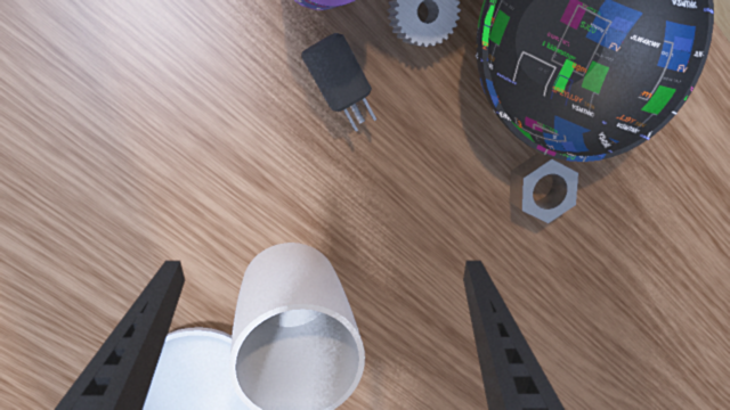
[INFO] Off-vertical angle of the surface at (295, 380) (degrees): 1°
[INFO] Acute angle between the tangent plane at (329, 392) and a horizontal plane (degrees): 90°
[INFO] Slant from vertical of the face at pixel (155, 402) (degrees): 42°
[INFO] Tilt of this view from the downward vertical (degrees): 20°
